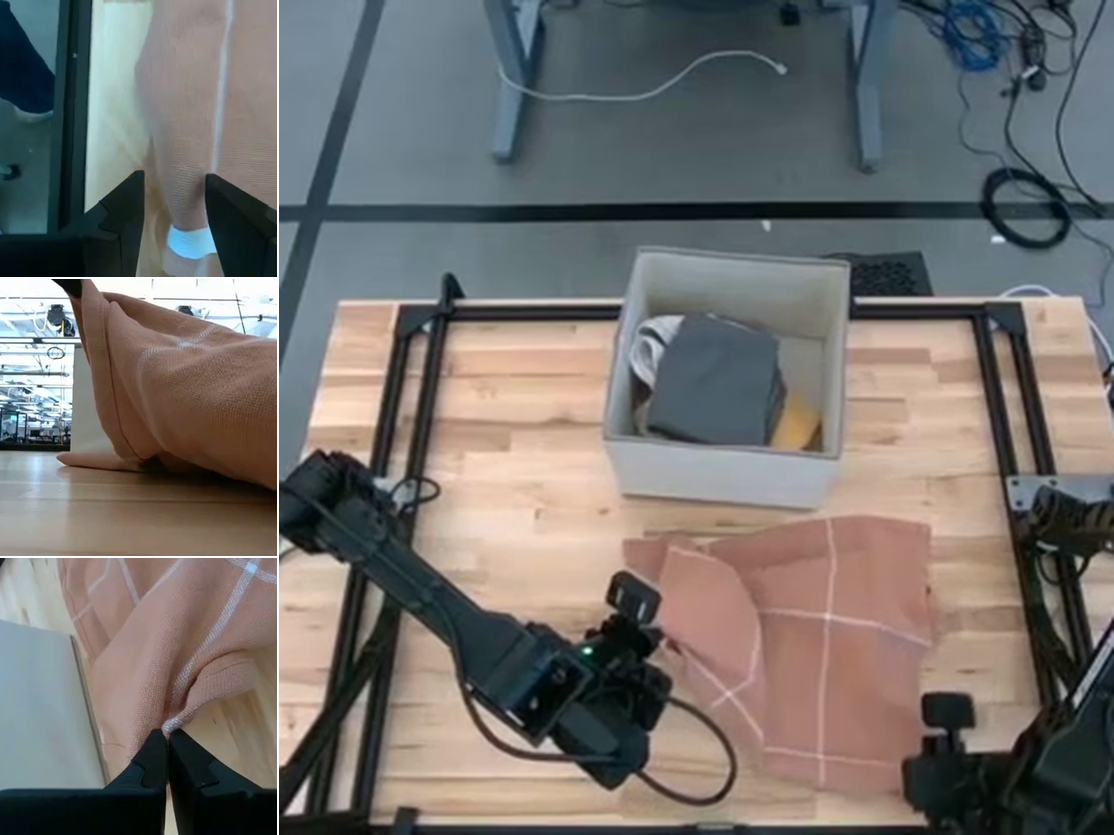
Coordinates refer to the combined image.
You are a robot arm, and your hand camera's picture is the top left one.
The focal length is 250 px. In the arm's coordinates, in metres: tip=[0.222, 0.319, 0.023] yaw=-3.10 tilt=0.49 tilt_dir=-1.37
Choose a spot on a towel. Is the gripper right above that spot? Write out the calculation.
Towel: pixel (275, 115)
Spot straight below the gripper: (176, 181)
Error right in the image ≈ 0.056 m
Error up in the image ≈ 0.036 m
Image right, in the arm's axes = (cos(yaw), sin(yaw)) = (cos(-3.10), sin(-3.10)) = (-0.999, -0.042)
Image up, in the arm's axes = (-sin(yaw), cos(yaw)) = (0.042, -0.999)
Move = error right · image right + error up · image up = 0.056 · (-0.999, -0.042) + 0.036 · (0.042, -0.999) = (-0.054, -0.038) m
New position = tip + move = (0.222, 0.319) + (-0.054, -0.038) = (0.168, 0.281) m
Length of the move = √((-0.054)² + (-0.038)²) = 0.066 m
Lined up (within 0.02 m)? 0.066 ≥ 0.02, so no
